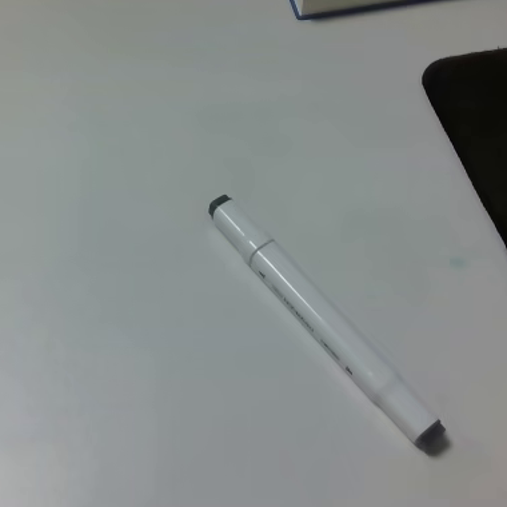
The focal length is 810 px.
[INFO] measured depth of the pen: 15.3 inches
[INFO] the pen width: 0.7 inches
[INFO] the pen longest visible dimension: 6.1 inches
